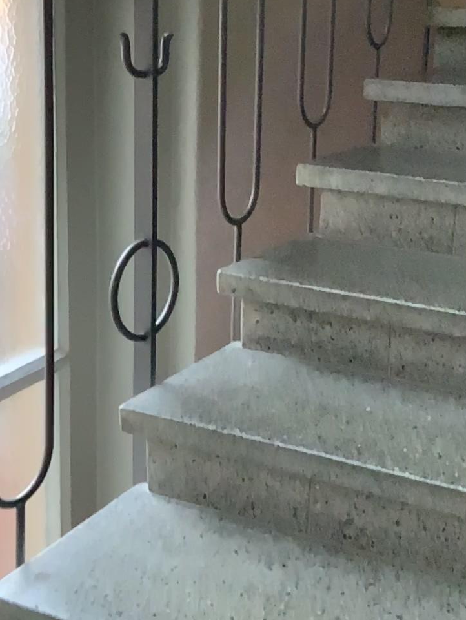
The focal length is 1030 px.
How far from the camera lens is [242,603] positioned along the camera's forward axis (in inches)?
58.1

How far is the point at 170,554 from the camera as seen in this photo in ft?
5.23

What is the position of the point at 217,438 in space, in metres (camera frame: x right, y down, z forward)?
(-0.02, 0.21, 1.68)

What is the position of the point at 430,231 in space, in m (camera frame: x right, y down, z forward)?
(0.40, -0.16, 2.04)

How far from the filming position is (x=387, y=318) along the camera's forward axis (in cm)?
180

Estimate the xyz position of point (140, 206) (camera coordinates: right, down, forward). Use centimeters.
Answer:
(-21, -24, 237)

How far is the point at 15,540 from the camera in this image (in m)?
1.72

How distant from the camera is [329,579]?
1538mm

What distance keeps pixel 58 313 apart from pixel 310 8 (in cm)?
98

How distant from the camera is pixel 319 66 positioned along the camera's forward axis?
229cm

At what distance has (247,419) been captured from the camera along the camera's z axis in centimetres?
171

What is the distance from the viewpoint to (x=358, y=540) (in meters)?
1.58

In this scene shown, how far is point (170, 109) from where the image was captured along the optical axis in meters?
2.33

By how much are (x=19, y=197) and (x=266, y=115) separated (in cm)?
115
